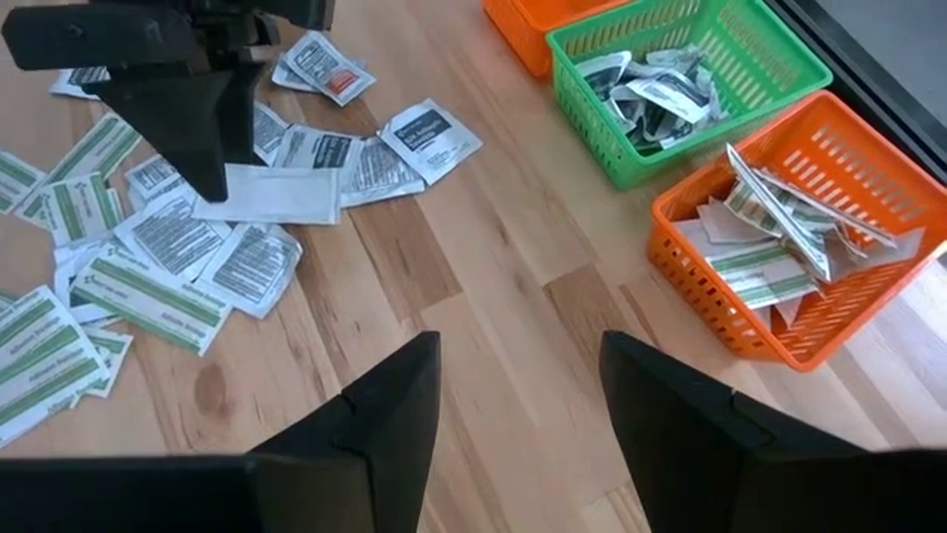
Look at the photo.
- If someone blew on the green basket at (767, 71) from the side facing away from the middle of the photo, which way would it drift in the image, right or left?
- Left
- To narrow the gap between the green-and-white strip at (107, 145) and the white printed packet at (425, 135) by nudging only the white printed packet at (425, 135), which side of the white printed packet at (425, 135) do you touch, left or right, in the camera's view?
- Right
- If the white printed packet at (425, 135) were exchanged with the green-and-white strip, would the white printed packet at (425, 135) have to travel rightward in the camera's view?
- No
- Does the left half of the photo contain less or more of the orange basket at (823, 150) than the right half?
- Less
